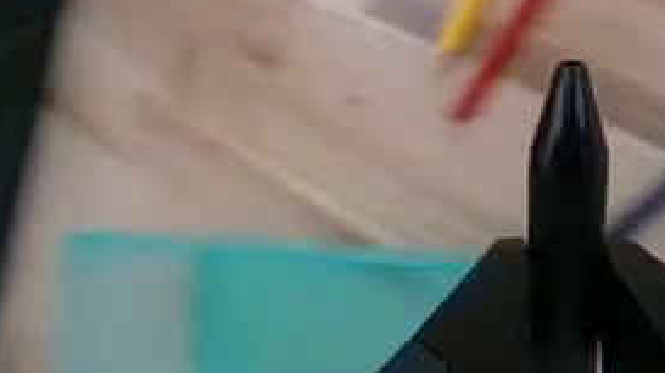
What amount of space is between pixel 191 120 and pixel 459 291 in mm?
356

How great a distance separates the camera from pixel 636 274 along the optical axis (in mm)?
88

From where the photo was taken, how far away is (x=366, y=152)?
34.6 cm

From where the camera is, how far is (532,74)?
287mm

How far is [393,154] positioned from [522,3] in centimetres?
8.6

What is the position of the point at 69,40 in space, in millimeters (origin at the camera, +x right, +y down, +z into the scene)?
(-153, -88, 506)

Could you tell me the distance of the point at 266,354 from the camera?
15.41 inches

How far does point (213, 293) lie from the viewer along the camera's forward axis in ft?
1.365

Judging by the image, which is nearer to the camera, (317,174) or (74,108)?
(317,174)

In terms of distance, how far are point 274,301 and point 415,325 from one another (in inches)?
3.27

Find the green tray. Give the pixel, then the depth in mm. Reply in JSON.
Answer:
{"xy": [230, 335], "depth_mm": 408}

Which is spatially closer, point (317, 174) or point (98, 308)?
point (317, 174)

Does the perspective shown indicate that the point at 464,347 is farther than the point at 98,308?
No

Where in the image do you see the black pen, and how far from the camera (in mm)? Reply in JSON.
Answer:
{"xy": [559, 225], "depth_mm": 100}

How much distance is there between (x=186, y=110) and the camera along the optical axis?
16.93 inches

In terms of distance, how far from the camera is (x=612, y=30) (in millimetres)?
263

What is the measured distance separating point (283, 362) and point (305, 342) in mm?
18

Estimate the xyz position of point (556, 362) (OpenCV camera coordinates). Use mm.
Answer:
(31, 24, 106)

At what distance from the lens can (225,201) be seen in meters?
0.411
